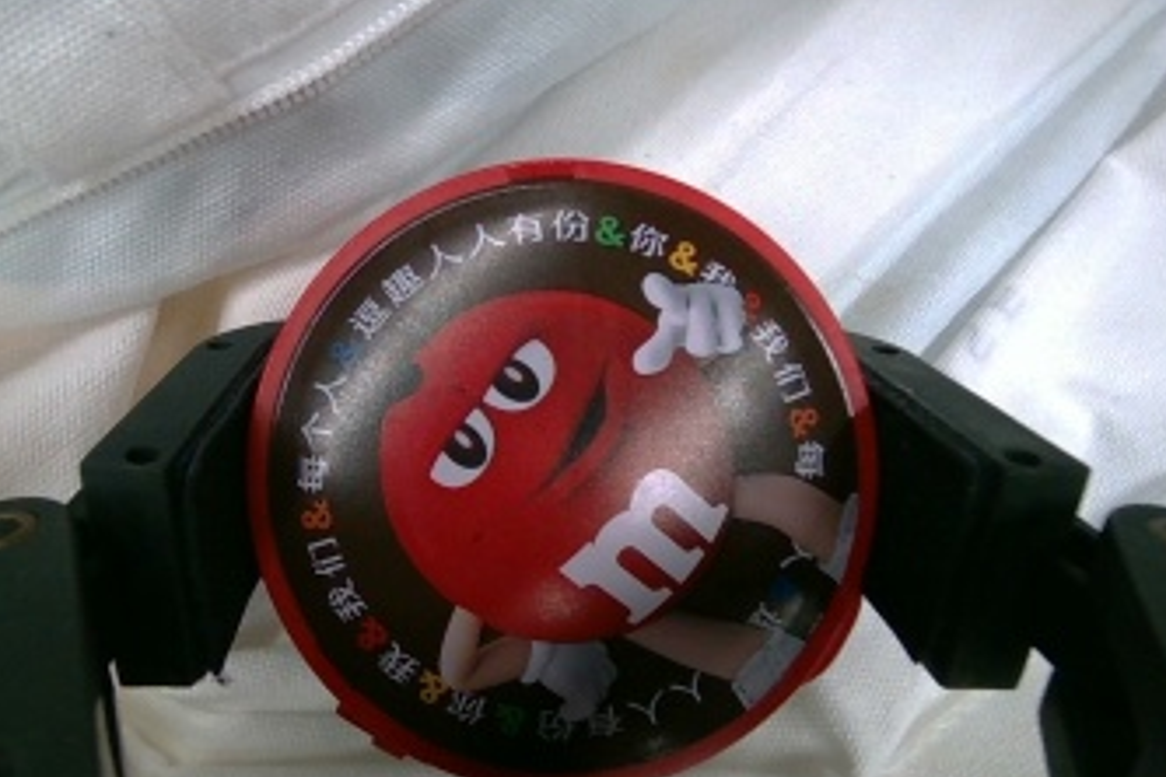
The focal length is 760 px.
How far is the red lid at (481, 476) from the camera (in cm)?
7.2
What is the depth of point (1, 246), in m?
0.099
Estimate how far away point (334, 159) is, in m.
0.108
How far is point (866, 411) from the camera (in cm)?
7.2
